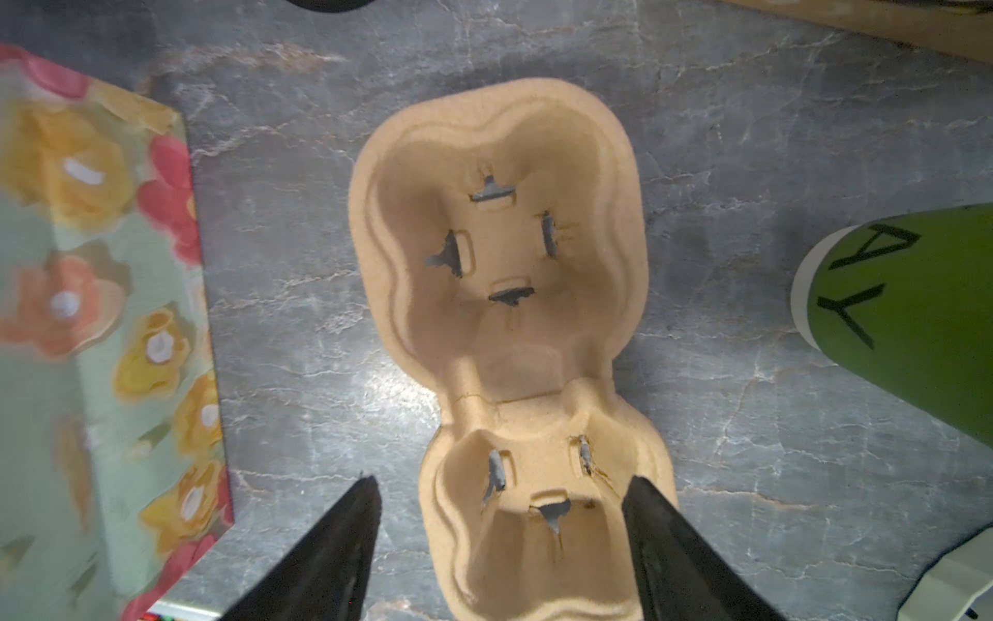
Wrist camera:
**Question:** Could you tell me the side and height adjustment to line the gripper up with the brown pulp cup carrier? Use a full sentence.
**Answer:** The sideways and vertical offset from the gripper's axis to the brown pulp cup carrier is 0.1 cm to the left and 5.5 cm up.

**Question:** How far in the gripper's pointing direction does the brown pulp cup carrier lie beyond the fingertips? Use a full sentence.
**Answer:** Only counting the approach direction, the brown pulp cup carrier is forward of the fingertip plane by 11.0 cm.

